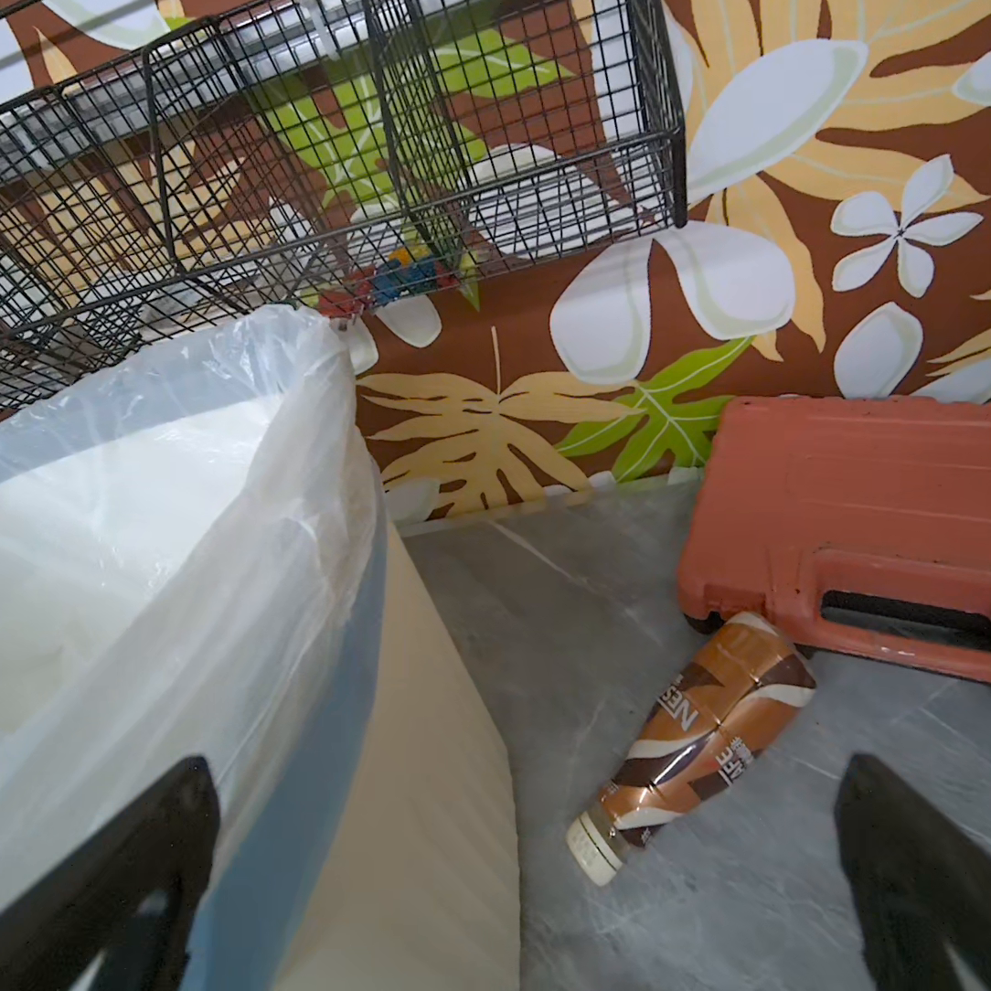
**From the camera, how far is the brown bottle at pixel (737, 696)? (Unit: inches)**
Around 13.4 inches.

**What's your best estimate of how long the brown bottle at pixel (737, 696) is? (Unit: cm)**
It's about 16.3 centimeters long.

